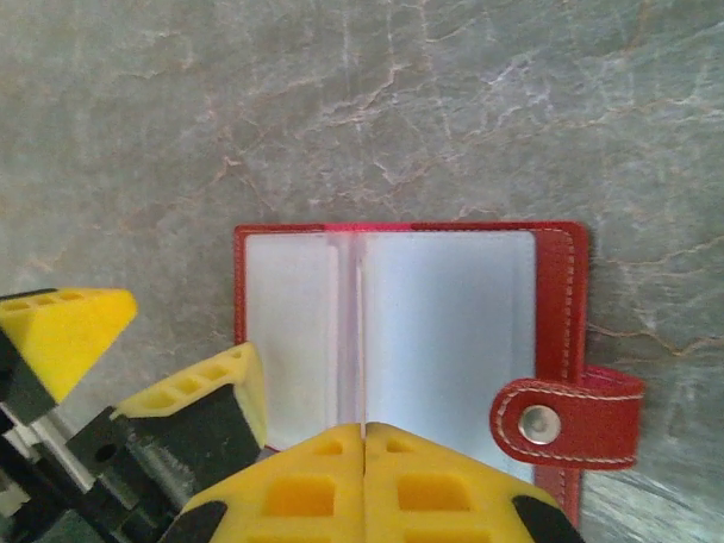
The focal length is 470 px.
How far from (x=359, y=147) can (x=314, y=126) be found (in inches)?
1.05

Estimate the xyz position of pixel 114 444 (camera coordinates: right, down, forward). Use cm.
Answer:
(-7.4, 5.2, 13.8)

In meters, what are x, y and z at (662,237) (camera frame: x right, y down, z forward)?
(0.079, -0.009, 0.120)

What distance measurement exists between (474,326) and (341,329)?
0.183ft

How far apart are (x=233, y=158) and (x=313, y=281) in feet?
0.284

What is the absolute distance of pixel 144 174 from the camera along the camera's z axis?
291 millimetres

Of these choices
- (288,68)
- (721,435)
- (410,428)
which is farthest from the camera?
(288,68)

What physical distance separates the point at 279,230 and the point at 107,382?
22.9 centimetres

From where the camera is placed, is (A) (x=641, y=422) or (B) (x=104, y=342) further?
(B) (x=104, y=342)

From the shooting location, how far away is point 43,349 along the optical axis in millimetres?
221

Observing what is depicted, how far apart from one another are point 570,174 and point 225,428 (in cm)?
13.9

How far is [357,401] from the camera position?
0.585ft

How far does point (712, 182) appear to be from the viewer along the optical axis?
0.370 feet

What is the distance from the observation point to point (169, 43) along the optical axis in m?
0.265

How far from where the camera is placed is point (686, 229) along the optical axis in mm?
117

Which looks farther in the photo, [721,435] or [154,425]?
[154,425]

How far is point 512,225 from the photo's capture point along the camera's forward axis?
5.68 inches

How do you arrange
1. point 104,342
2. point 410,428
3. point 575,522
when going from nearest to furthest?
point 575,522
point 410,428
point 104,342

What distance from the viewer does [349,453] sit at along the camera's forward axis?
7.8 centimetres

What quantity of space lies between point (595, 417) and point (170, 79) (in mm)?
270

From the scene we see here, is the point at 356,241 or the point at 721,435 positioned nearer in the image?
the point at 721,435

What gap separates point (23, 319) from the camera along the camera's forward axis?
0.696ft

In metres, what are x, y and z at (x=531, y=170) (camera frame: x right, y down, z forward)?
(0.052, -0.031, 0.141)
